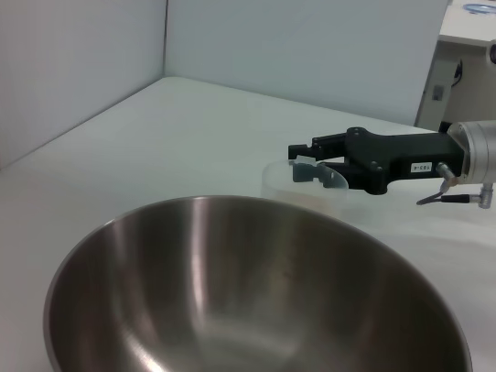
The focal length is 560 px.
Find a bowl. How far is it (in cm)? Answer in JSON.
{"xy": [258, 298], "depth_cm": 41.3}
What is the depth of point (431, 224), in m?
0.566
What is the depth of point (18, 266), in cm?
45.7
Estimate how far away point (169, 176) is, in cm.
61.4
